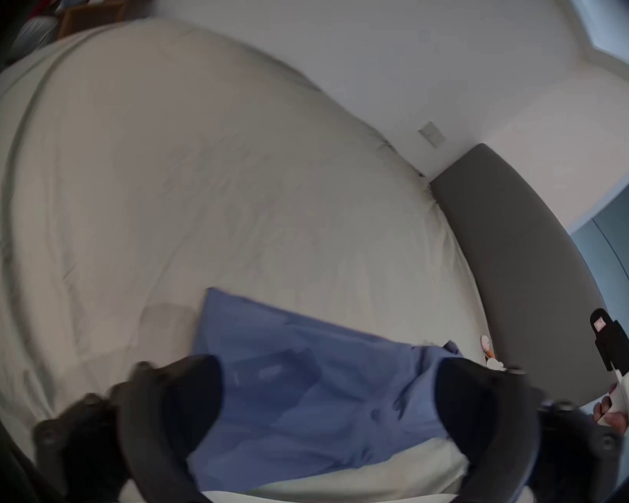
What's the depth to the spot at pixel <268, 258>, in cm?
24.9 cm
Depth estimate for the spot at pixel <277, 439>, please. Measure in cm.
14.4 cm
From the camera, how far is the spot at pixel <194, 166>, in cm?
24.5 cm
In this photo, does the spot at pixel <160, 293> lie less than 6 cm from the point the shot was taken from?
No
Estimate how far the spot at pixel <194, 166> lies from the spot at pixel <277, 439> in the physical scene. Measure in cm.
31.5 cm
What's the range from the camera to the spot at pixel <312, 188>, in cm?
38.0 cm
